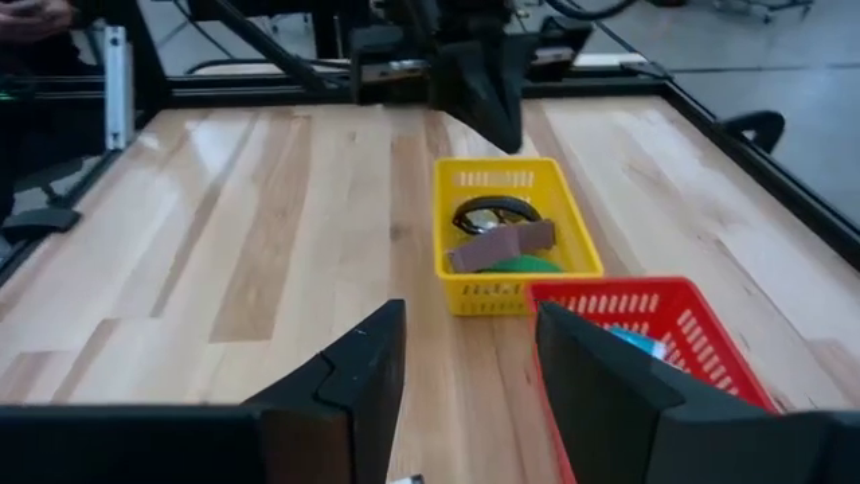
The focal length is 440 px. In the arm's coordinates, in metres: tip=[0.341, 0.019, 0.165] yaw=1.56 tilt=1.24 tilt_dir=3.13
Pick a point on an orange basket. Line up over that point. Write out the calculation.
Orange basket: at (655, 307)
Where the gripper would land: below the picture
Gap right in the picture ≈ 0.141 m
Gap up in the picture ≈ 0.127 m
Picture right, in the arm's axes = (cos(yaw), sin(yaw)) = (cos(1.56), sin(1.56)) = (0.011, 1.000)
Picture up, in the arm's axes = (-sin(yaw), cos(yaw)) = (-1.000, 0.011)
Move = gap right * picture right + gap up * picture up = 0.141 * (0.011, 1.000) + 0.127 * (-1.000, 0.011) = (-0.125, 0.142) m
Target = tip + move = (0.341, 0.019) + (-0.125, 0.142) = (0.216, 0.161) m
Distance to move = sqrt((-0.125)^2 + 0.142^2) = 0.189 m
Already lined up (within 0.02 m)? 0.189 >= 0.02, so no
